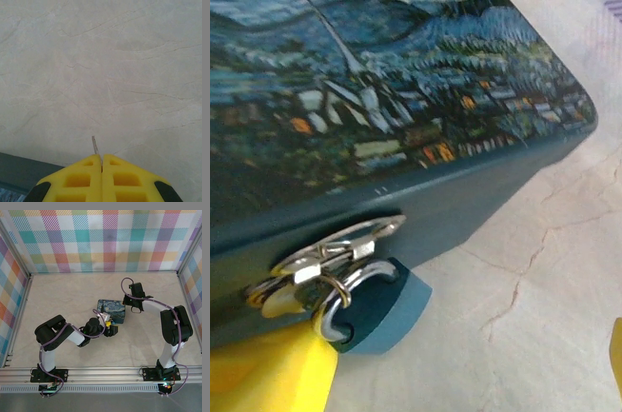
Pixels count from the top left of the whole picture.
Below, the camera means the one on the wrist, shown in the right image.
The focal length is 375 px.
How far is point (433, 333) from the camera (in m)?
0.126
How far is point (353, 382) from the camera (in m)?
0.106
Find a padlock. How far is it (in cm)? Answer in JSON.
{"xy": [382, 313], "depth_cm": 9.0}
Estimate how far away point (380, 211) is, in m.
0.069
